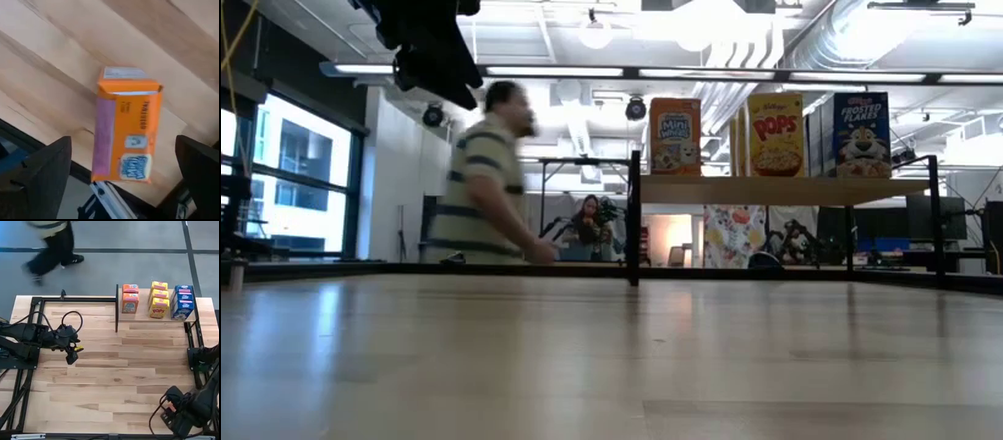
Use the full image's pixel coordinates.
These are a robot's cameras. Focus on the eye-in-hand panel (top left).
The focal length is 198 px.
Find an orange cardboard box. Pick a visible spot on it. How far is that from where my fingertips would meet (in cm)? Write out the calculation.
Where the fingertips would meet: at (126, 143), depth ≈ 10.9 cm
Orange cardboard box: at (126, 131), depth ≈ 12.5 cm
Ahead = object depth − fingertip depth = 12.5 − 10.9 = 1.6 cm
Right of the fingertips ≈ 0.1 cm
Down from the fingertips ≈ -0.5 cm
Total distance = √(ahead² + right² + down²) = √(1.6² + 0.1² + (-0.5)²) = 1.7 cm
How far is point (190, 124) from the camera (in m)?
0.260
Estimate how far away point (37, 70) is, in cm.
23.4
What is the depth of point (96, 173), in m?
0.137
